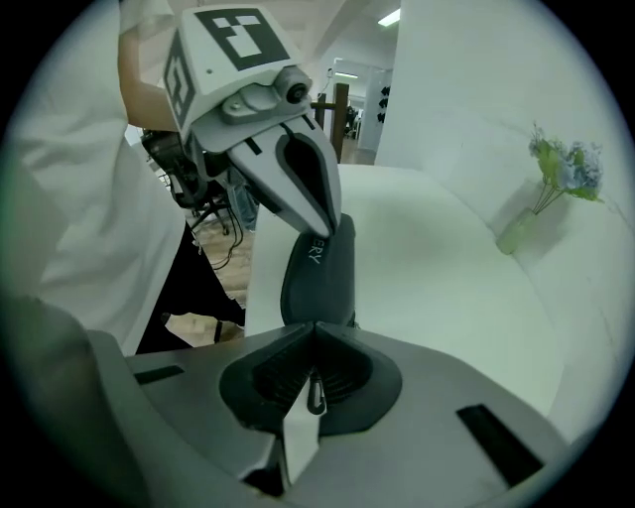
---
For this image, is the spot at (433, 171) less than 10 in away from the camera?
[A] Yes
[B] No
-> [B]
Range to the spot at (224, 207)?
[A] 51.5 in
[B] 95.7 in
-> [A]
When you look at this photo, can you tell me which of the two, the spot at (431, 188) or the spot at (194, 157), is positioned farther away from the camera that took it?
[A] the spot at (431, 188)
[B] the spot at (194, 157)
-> [A]
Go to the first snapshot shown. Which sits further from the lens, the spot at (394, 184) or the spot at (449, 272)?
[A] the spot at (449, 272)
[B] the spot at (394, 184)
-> [B]
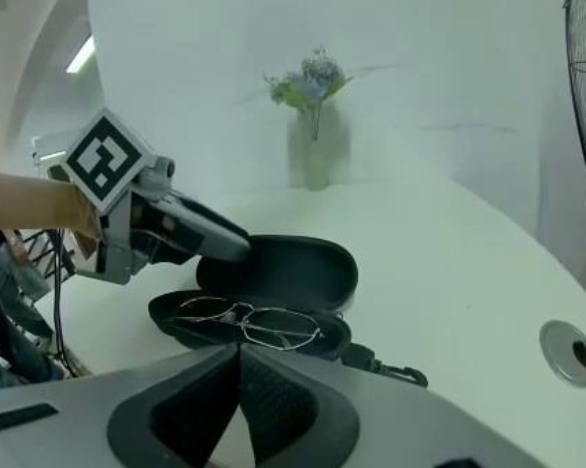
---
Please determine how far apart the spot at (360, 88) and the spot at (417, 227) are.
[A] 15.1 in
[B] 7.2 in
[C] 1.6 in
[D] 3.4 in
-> [A]
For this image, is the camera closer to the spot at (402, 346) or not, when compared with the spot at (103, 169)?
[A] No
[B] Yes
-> [A]
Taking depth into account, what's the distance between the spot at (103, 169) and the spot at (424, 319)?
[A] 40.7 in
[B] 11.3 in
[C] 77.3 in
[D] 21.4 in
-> [B]
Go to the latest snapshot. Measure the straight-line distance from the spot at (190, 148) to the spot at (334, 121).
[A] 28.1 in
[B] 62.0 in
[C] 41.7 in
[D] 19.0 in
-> [D]
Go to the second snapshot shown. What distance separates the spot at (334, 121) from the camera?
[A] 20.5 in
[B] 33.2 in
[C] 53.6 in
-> [A]
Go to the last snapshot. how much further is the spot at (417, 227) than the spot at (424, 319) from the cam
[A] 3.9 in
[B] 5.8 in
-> [B]
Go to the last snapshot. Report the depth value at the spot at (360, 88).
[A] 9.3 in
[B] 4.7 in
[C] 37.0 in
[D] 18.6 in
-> [D]
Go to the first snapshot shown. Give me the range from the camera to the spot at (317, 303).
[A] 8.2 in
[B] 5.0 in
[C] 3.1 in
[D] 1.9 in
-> [B]
